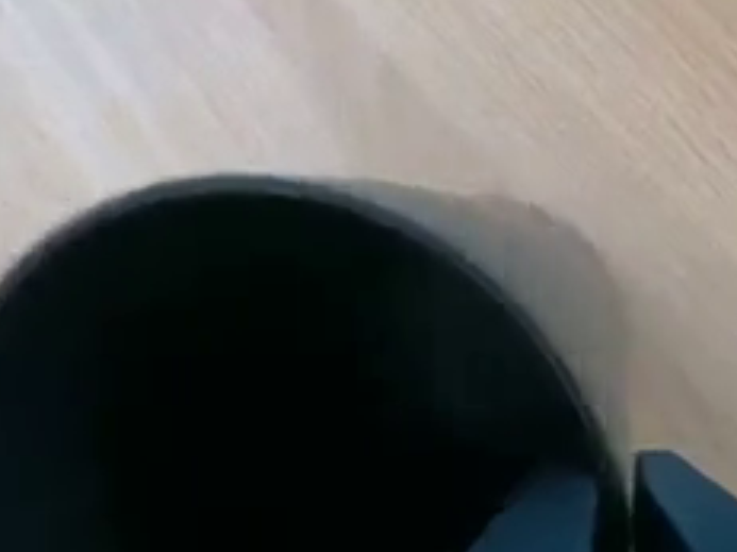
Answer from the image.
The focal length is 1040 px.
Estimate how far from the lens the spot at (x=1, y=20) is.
29.1 cm
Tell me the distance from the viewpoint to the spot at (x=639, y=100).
23.6 cm
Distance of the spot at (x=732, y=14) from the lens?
23.2 cm
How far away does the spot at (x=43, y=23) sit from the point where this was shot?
28.7 cm
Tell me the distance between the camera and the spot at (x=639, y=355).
22.6 cm
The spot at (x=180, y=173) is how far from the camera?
26.8 cm
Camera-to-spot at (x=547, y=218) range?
23.7 cm
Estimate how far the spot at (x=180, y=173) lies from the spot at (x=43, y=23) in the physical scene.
5.8 cm
